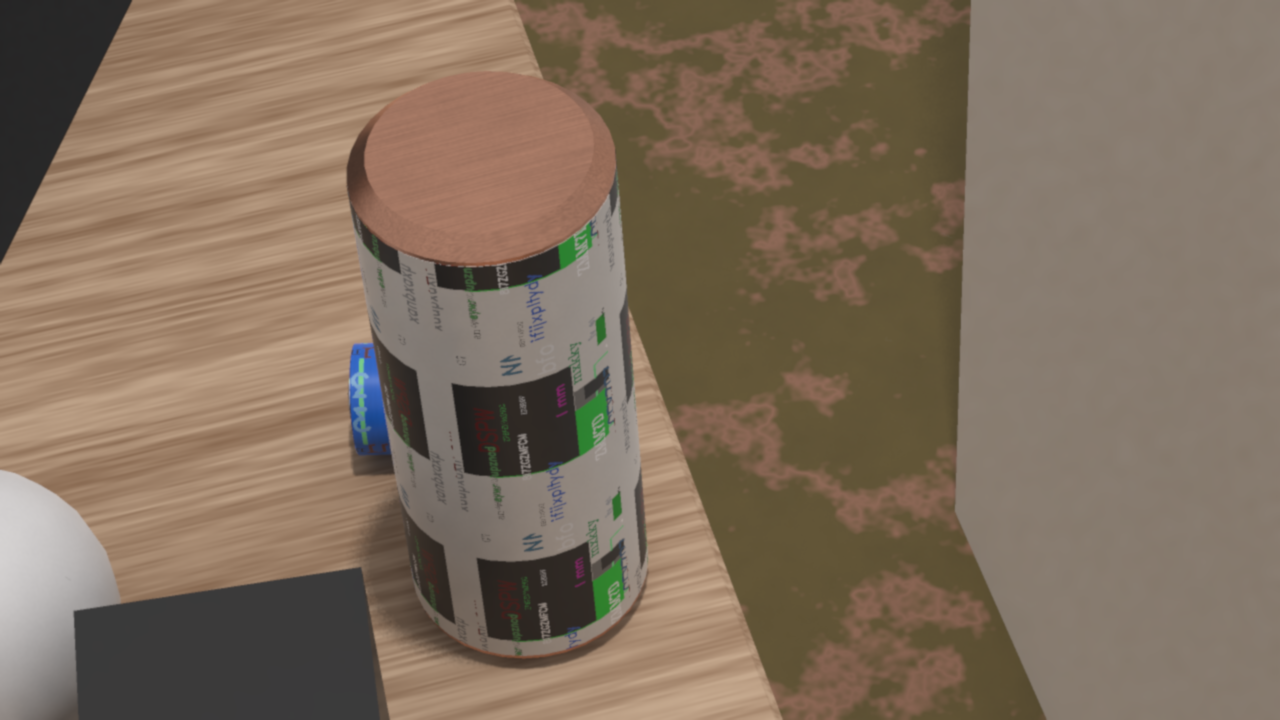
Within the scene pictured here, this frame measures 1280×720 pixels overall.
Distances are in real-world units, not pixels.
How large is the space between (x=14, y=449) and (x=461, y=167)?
186mm

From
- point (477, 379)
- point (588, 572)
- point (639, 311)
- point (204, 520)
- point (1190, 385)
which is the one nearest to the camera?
point (477, 379)

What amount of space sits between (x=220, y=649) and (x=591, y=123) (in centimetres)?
12.7

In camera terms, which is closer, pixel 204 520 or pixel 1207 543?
pixel 204 520

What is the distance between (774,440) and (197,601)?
4.071ft

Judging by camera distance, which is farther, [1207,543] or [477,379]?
[1207,543]

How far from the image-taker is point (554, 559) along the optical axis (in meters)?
0.69

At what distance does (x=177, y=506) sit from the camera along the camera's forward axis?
0.75 metres

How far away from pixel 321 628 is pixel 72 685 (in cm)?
6.2

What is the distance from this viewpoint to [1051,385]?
5.169 feet

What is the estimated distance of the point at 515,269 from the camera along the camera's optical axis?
2.047ft

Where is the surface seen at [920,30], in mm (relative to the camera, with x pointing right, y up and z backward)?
(181, 213, -2109)

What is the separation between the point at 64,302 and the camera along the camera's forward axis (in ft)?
2.62

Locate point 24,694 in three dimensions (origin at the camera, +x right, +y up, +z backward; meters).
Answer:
(-0.126, -0.068, -0.668)

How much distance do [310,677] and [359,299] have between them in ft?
0.57

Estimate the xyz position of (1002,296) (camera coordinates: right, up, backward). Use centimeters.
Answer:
(18.1, 3.2, -162.7)

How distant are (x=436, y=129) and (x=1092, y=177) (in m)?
0.82

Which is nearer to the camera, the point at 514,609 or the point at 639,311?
the point at 514,609

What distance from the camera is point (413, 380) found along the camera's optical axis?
65.5 cm

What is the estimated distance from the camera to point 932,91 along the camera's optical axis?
2.07m

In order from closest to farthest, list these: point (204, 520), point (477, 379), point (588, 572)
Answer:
1. point (477, 379)
2. point (588, 572)
3. point (204, 520)

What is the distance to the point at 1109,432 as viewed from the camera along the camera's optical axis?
149.6 centimetres

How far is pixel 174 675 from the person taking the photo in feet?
2.11
